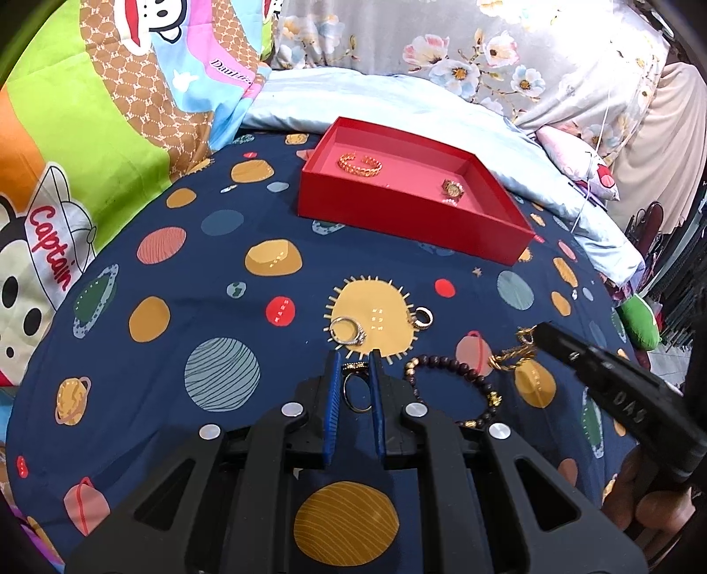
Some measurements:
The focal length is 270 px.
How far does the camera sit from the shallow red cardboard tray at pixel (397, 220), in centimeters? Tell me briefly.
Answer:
I'd estimate 24.3 centimetres.
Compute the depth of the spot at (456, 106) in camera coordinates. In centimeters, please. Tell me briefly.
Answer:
85.7 centimetres from the camera.
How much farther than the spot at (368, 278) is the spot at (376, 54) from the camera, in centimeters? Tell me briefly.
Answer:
61.5 centimetres behind.
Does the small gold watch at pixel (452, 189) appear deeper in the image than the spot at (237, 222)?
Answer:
yep
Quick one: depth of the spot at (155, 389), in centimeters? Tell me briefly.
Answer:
Estimated at 12.2 centimetres.
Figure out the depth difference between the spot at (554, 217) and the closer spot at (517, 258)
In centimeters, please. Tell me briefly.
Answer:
19.3 centimetres more distance.
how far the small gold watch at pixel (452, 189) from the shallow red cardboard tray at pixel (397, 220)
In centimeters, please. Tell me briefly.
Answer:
Around 15.7 centimetres.
